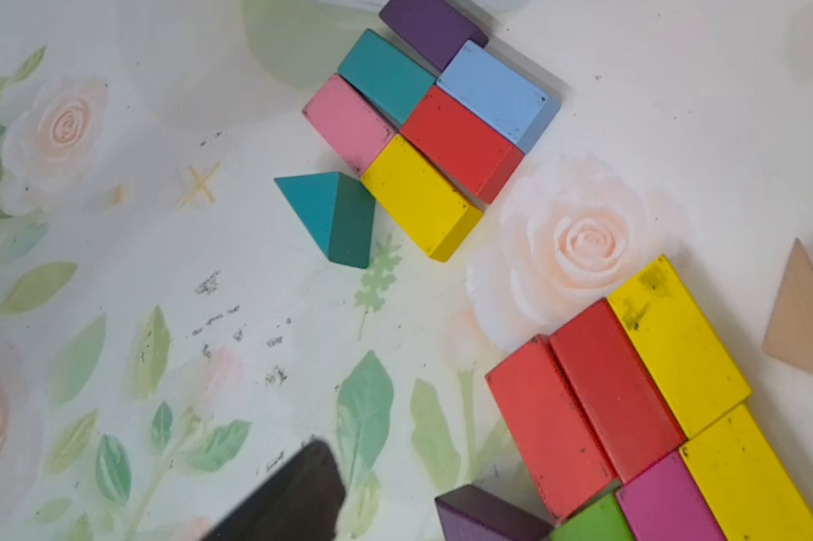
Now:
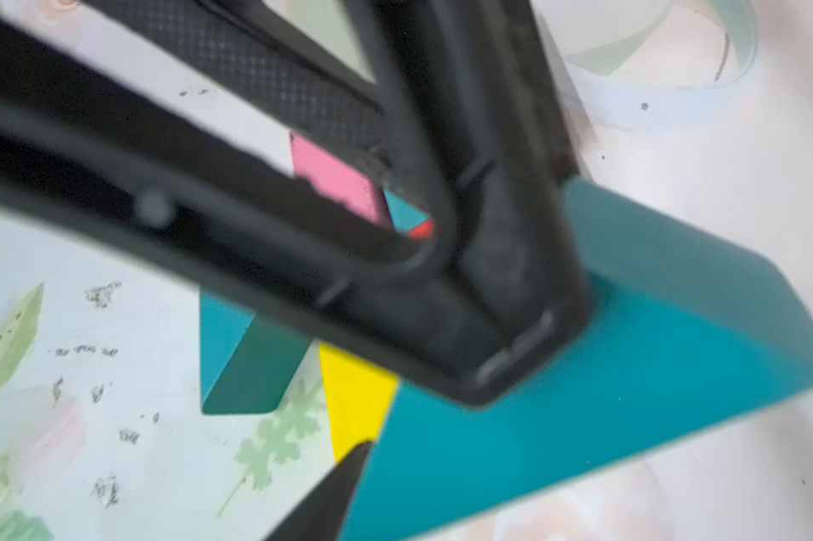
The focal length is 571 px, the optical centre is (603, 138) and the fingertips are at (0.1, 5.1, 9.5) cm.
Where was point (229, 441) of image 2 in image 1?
[346, 299]
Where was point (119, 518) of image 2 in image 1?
[292, 383]
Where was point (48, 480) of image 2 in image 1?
[230, 398]
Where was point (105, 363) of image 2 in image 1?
[234, 317]
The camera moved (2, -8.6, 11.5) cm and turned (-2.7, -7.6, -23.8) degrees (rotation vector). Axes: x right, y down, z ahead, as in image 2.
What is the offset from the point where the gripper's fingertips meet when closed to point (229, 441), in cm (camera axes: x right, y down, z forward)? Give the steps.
Match in image 1: (346, 299)
Lens distortion: small
With the camera's turn undone = (346, 299) rotated by (2.7, 7.6, 23.8) degrees = (398, 168)
Disparity in y = 168 − 441 = -273 px
Pixels from centre = 168 − 138 = 30 px
Depth = (focal length × move down − pixels from centre × move ahead) ÷ disparity = (571 × (-8.6) − 30 × 11.5) ÷ (-273) = (-4910.6 − 345) ÷ (-273) = -5255.6 ÷ (-273) = 19.3 cm
Right of the camera ≈ -12.7 cm
Down from the camera ≈ 9.5 cm
Offset = (right, down, depth) − fingertips = (-12.7, 9.5, 19.3) − (0.1, 5.1, 9.5) = (-12.8, 4.4, 9.8) cm
Would the fingertips close on that exact spot? no
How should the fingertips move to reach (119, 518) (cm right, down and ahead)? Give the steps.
Match in image 1: (292, 383)
Lens distortion: small
With the camera's turn undone = (292, 383) rotated by (2.7, 7.6, 23.8) degrees = (326, 218)
Disparity in y = 218 − 518 = -300 px
Pixels from centre = 218 − 138 = 80 px
Depth = (focal length × move down − pixels from centre × move ahead) ÷ disparity = (571 × (-8.6) − 80 × 11.5) ÷ (-300) = (-4910.6 − 920) ÷ (-300) = -5830.6 ÷ (-300) = 19.4 cm
Right of the camera ≈ -16.5 cm
Down from the camera ≈ 12.1 cm
Offset = (right, down, depth) − fingertips = (-16.5, 12.1, 19.4) − (0.1, 5.1, 9.5) = (-16.6, 7.0, 9.9) cm
Would the fingertips close on that exact spot? no
